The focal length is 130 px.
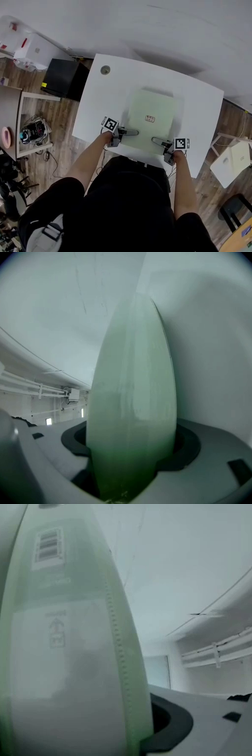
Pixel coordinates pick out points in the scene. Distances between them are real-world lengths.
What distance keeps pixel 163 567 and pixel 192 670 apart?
244.8 cm

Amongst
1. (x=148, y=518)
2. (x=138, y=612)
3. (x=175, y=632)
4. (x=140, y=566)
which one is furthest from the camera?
(x=175, y=632)

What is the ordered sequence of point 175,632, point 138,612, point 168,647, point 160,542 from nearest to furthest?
point 160,542
point 138,612
point 175,632
point 168,647

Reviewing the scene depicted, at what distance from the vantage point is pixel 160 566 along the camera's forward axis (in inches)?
29.84

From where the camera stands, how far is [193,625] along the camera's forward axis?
1.96 m

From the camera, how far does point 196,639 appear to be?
2802 millimetres

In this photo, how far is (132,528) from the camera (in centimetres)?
49.2

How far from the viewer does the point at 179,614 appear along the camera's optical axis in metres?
1.49

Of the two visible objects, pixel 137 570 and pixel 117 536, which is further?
pixel 137 570

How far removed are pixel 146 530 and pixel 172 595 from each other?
65.6 cm

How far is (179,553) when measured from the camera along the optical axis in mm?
684

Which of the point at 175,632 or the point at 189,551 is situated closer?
the point at 189,551

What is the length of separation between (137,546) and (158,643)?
7.242 feet

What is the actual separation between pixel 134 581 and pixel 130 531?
1.166ft

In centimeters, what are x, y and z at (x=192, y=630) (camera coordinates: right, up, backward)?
(110.7, -1.7, -219.6)

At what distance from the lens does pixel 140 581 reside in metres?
0.86

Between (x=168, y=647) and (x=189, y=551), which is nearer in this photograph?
(x=189, y=551)

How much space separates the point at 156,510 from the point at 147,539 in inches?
5.70

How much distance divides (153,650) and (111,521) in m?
2.37

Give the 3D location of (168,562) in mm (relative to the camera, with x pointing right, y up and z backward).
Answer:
(267, 384, -734)

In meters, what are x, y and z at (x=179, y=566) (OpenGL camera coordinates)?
(0.357, 0.379, -0.782)

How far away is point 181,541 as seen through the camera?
1.994ft

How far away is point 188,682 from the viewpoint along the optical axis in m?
2.54
